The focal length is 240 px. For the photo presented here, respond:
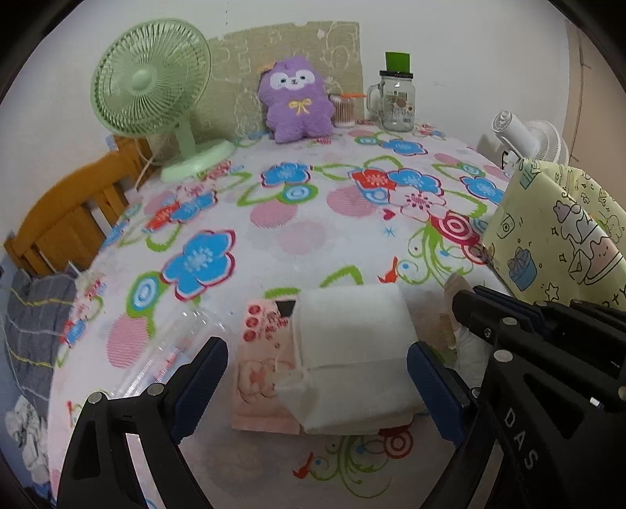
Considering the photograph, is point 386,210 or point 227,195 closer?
point 386,210

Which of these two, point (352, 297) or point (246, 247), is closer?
point (352, 297)

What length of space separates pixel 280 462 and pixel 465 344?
119 millimetres

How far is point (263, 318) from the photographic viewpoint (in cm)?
15.7

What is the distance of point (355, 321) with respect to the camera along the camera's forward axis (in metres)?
0.133

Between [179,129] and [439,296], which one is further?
[179,129]

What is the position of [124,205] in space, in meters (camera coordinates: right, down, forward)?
(-0.544, -0.195, 0.505)

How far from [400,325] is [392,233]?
0.365 ft

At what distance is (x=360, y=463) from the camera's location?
9.8 cm

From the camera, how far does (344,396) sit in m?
0.104

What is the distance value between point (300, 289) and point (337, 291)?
40 millimetres

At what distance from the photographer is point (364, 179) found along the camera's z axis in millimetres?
283

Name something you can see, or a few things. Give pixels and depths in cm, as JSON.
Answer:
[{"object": "flowered counter", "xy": [305, 234], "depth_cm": 22.2}, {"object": "pink wipes packet", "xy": [259, 368], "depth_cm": 13.2}]

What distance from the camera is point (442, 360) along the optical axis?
131mm

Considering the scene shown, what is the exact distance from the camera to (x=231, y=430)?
0.114m

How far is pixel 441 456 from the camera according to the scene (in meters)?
0.091

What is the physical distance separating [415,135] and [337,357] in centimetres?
49.1

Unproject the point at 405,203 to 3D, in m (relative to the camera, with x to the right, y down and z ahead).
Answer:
(0.098, -0.077, 0.244)
